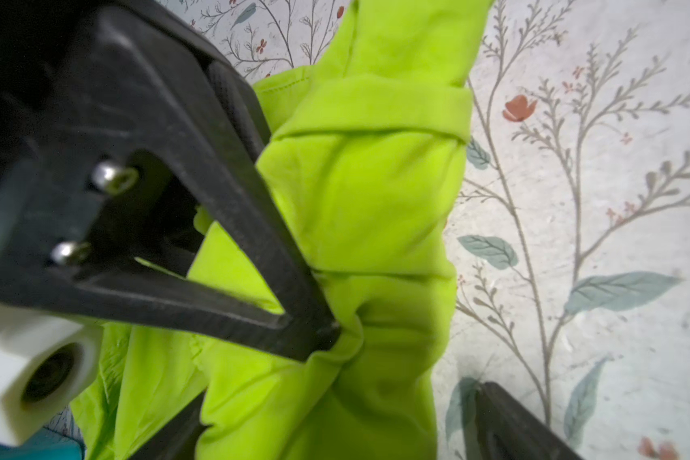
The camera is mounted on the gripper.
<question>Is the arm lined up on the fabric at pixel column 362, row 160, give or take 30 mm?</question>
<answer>no</answer>
